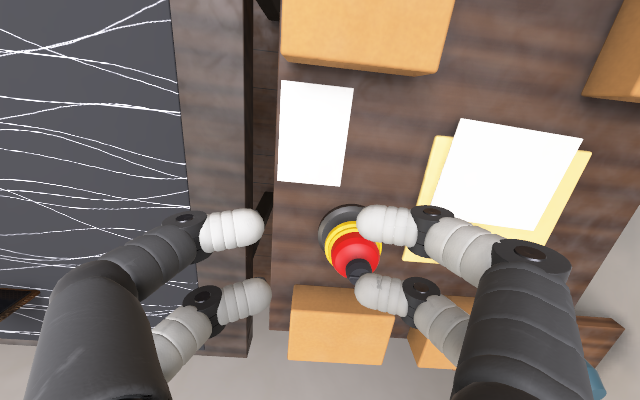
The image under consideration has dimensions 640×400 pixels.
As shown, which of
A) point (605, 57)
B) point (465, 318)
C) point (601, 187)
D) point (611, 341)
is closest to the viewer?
point (465, 318)

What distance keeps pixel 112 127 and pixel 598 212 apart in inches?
27.68

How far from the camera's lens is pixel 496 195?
1.192 feet

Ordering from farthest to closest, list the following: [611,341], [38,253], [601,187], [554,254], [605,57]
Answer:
[611,341]
[38,253]
[601,187]
[605,57]
[554,254]

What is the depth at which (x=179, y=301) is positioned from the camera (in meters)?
0.441

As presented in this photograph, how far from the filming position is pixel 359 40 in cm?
24.6

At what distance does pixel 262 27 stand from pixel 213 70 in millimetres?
768

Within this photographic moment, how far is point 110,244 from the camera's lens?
395mm

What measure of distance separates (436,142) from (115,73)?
40.6 cm

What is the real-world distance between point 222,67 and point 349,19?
0.525 feet

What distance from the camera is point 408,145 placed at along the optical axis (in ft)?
1.133

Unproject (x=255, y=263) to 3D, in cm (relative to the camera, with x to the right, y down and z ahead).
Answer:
(-33.1, 32.6, 130.8)

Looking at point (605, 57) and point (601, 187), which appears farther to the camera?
point (601, 187)

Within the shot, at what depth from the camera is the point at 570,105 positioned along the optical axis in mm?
328

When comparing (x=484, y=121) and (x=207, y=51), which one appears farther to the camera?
(x=484, y=121)

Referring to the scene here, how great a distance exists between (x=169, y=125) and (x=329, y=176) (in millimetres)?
219

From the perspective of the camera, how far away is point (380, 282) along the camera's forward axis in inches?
4.68

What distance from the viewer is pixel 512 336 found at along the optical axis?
46 millimetres

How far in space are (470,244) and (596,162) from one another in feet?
1.456

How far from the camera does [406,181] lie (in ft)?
1.198

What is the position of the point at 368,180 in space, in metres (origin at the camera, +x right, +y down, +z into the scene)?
(0.069, -0.028, 0.364)

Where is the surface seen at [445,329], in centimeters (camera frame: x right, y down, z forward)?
(4.7, 4.9, 9.6)

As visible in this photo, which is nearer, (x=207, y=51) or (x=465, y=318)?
(x=465, y=318)
